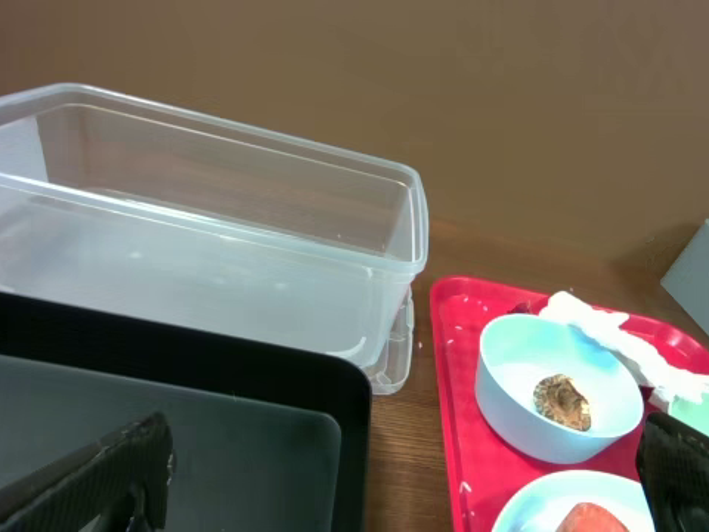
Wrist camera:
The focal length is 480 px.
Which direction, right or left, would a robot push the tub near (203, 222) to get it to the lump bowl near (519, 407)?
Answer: Right.
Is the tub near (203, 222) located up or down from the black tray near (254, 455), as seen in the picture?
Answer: Up.
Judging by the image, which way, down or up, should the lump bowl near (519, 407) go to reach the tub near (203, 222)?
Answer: Up.
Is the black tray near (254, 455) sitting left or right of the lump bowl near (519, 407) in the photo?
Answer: Left.
